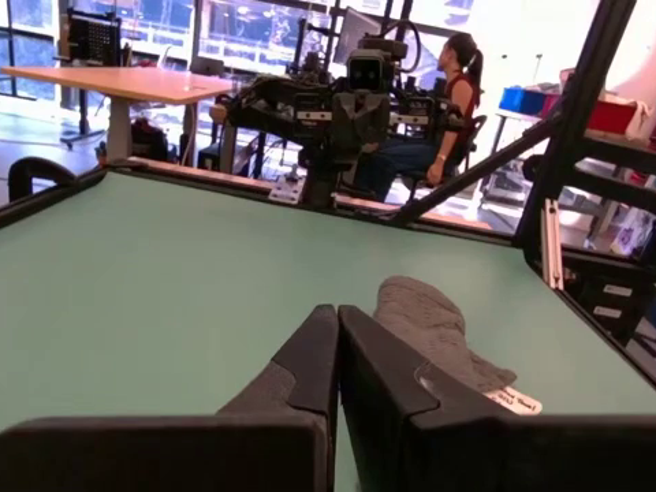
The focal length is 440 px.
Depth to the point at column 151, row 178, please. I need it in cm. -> 84.1 centimeters, roughly.
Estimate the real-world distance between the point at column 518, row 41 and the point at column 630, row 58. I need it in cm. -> Straight line: 98.1 centimeters.
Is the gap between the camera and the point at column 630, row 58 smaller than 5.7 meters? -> yes
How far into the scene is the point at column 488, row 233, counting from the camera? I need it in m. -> It's roughly 0.871 meters from the lens.
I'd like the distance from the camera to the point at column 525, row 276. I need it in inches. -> 29.5 inches.
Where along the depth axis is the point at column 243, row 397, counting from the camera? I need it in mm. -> It's 63 millimeters away.
